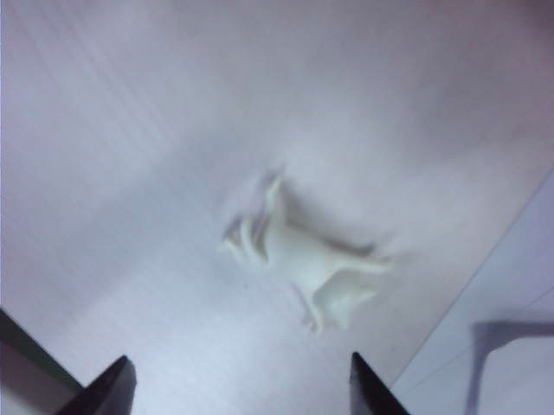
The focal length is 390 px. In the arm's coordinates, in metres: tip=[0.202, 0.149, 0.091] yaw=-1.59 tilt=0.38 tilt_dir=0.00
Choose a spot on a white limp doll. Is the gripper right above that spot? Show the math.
White limp doll: pixel (304, 258)
Spot straight below the gripper: (264, 270)
Gap right in the picture ≈ 0.016 m
Gap up in the picture ≈ 0.005 m
Picture right, in the arm's axes = (cos(yaw), sin(yaw)) = (cos(-1.59), sin(-1.59)) = (-0.019, -1.000)
Picture up, in the arm's axes = (-sin(yaw), cos(yaw)) = (1.000, -0.019)
Move = gap right × picture right + gap up × picture up = 0.016 × (-0.019, -1.000) + 0.005 × (1.000, -0.019) = (0.005, -0.016) m
New position = tip + move = (0.202, 0.149) + (0.005, -0.016) = (0.207, 0.133) m
Length of the move = √(0.005² + (-0.016)²) = 0.017 m
Lined up (within 0.02 m)? 0.017 < 0.02, so yes
